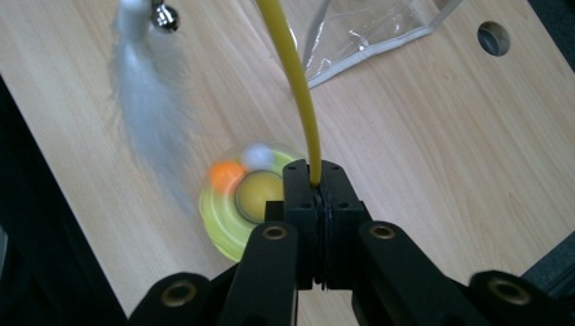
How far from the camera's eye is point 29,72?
0.276 metres

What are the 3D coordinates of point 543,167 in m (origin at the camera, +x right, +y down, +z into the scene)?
(0.315, 0.006, 0.360)

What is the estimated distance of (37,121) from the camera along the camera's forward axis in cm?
27.0

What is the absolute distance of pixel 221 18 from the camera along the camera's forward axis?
1.037ft

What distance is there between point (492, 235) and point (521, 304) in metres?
0.346

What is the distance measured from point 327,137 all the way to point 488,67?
239mm

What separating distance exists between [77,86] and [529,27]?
549 mm

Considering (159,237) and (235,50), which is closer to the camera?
(159,237)

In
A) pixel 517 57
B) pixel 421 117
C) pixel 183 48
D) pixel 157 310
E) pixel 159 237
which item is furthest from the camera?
pixel 517 57

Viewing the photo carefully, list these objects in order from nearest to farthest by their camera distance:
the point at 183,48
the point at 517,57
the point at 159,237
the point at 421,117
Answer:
1. the point at 159,237
2. the point at 183,48
3. the point at 421,117
4. the point at 517,57

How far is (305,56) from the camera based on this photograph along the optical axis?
32.4cm

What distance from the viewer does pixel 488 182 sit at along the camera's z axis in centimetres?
34.3

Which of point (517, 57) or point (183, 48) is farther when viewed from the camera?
point (517, 57)

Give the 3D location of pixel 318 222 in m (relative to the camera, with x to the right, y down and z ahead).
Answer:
(0.009, 0.016, 0.082)

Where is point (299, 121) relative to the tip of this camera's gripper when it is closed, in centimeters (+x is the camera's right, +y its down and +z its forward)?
(0.4, -5.0, 20.0)

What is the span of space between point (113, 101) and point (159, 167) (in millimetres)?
79

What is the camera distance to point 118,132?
28.0 centimetres

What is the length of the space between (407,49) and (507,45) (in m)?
0.149

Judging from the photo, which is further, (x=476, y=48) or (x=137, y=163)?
(x=476, y=48)

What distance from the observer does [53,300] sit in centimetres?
28.4

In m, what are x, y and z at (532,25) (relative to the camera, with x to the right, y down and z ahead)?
(0.330, -0.185, 0.395)

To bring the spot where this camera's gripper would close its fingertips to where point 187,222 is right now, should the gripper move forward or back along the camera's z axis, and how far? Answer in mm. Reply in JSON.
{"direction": "forward", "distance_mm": 166}

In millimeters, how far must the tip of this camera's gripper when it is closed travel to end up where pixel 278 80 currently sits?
225

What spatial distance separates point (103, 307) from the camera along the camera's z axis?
279mm

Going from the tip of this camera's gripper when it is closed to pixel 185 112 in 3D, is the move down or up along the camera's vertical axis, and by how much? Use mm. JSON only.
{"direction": "up", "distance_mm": 57}

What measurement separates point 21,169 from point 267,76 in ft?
0.836

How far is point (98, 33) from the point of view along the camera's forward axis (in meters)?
0.292
